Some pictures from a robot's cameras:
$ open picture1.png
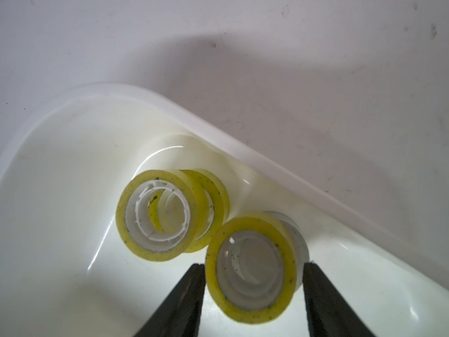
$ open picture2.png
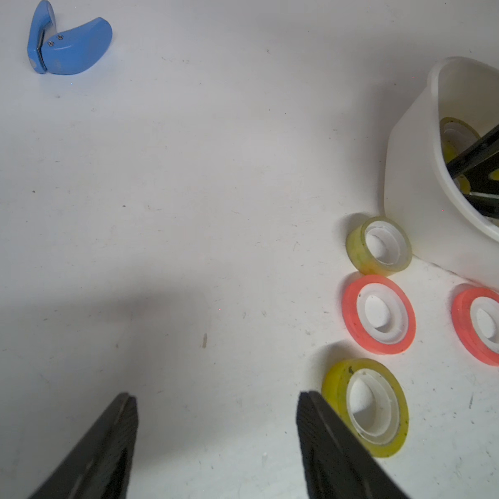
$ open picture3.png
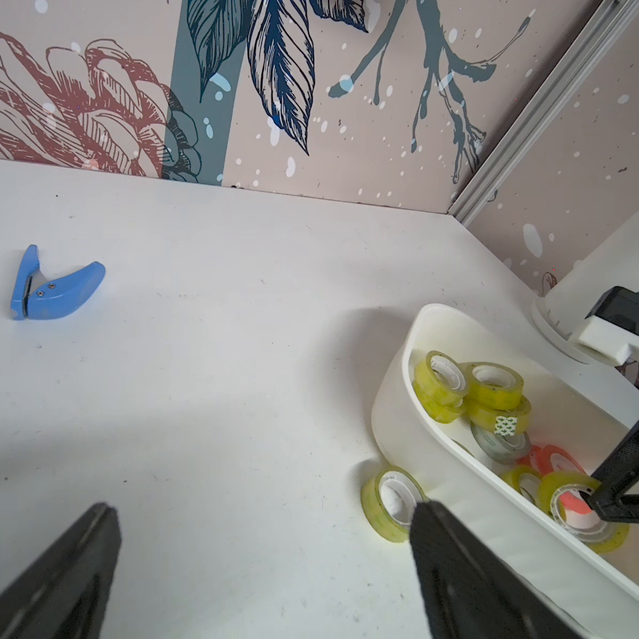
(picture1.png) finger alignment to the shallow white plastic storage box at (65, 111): 3.0 inches to the left / 2.8 inches up
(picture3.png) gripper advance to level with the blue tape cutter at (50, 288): 6.5 inches
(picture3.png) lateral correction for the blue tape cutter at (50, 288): left
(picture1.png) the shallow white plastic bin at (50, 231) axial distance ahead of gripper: 0.6 inches
